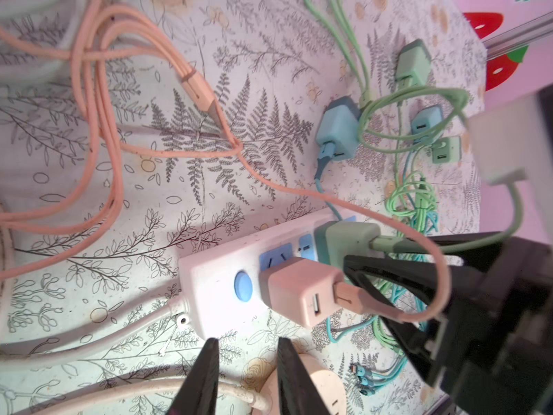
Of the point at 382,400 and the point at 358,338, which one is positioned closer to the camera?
the point at 358,338

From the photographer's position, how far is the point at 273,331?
217 mm

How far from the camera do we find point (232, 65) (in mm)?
191

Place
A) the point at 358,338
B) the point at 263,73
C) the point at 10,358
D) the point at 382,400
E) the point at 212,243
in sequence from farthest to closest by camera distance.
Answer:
the point at 382,400 > the point at 358,338 > the point at 263,73 > the point at 212,243 > the point at 10,358

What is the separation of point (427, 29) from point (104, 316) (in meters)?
0.56

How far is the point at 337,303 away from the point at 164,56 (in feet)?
0.61

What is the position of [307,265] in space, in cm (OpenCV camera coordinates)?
(2.1, 3.9, 16.8)

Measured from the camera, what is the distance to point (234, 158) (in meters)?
0.19

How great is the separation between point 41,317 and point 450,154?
0.53m

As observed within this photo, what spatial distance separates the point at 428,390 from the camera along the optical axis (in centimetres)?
44.1

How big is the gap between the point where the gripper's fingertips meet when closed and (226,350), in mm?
114

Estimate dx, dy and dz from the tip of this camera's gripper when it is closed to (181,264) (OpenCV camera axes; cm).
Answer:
(-5.3, -1.9, 5.8)

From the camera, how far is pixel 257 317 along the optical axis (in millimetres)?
205

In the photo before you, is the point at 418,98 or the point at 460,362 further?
the point at 418,98

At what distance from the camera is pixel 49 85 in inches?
4.63

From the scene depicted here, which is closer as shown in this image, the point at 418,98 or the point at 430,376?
the point at 430,376

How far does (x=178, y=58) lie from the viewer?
0.15 m

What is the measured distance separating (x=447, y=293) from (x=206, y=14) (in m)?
0.23

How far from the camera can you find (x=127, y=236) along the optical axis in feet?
0.46

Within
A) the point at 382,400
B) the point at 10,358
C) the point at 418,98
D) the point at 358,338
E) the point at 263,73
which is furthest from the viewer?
the point at 418,98

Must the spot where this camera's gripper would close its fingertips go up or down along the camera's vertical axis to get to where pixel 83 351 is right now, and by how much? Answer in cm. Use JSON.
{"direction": "down", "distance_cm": 2.1}

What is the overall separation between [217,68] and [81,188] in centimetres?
12.9

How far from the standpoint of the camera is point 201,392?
6.2 cm

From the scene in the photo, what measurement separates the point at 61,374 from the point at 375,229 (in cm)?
22.0

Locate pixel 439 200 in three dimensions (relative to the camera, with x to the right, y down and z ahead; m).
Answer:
(0.291, -0.010, 0.460)

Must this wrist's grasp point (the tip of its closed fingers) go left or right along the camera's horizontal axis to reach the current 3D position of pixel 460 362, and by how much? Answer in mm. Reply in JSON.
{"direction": "right", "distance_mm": 102}

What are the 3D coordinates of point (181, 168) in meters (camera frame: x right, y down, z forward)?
(-0.070, -0.026, 0.163)
